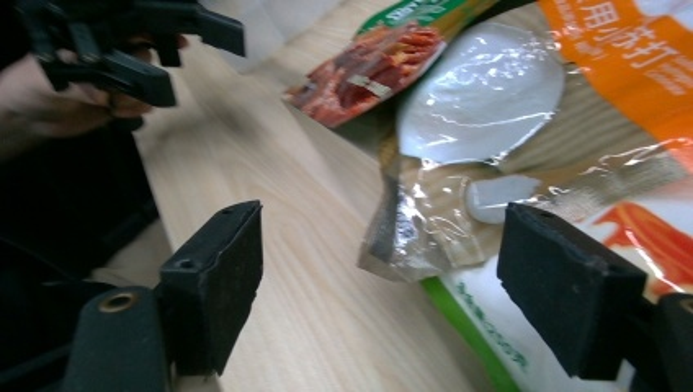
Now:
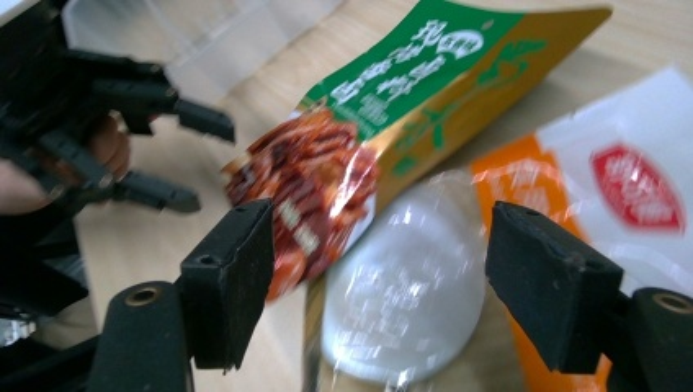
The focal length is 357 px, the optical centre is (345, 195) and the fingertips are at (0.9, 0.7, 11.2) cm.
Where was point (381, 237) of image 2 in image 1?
[453, 62]
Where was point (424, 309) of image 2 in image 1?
[509, 84]
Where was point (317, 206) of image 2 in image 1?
[386, 67]
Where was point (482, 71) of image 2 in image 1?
out of view
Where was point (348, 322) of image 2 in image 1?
[430, 122]
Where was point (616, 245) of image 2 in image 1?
out of view
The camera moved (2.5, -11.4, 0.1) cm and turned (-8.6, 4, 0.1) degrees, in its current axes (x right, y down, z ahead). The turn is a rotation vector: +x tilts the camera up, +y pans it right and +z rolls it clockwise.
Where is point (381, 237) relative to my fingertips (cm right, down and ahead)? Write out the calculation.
In image 1: (453, 62)
Lens distortion: small
Without the rotation = (453, 62) rotated by (8.6, -4, -0.1) degrees = (433, 0)
Parallax in y = 0 - 237 = -237 px
Pixels from centre = 0 - 195 = -195 px
Depth = (focal length * move down - pixels from centre * move ahead) / parallax = (357 * (-11.4) - (-195) * 0.1) / (-237) = (-4069.8 - (-19.5)) / (-237) = -4050.3 / (-237) = 17.1 cm
Right of the camera = (x - centre x) * depth / focal length = (381 - 345) * 17.1 / 357 = 1.7 cm
Down from the camera = (y - centre y) * depth / focal length = (237 - 195) * 17.1 / 357 = 2.0 cm
From the fingertips = (right, down, depth) - fingertips = (1.7, 2.0, 17.1) - (0.9, 0.7, 11.2) = (0.8, 1.3, 5.9) cm
Between the fingers? no
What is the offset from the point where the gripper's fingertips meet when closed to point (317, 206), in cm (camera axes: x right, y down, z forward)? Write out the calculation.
In image 1: (386, 67)
Lens distortion: small
Without the rotation = (386, 67) rotated by (8.6, -4, -0.1) degrees = (363, 3)
Parallax in y = 3 - 206 = -203 px
Pixels from centre = 3 - 195 = -192 px
Depth = (focal length * move down - pixels from centre * move ahead) / parallax = (357 * (-11.4) - (-192) * 0.1) / (-203) = (-4069.8 - (-19.2)) / (-203) = -4050.6 / (-203) = 20.0 cm
Right of the camera = (x - centre x) * depth / focal length = (317 - 345) * 20.0 / 357 = -1.6 cm
Down from the camera = (y - centre y) * depth / focal length = (206 - 195) * 20.0 / 357 = 0.6 cm
From the fingertips = (right, down, depth) - fingertips = (-1.6, 0.6, 20.0) - (0.9, 0.7, 11.2) = (-2.5, -0.1, 8.8) cm
Between the fingers? no
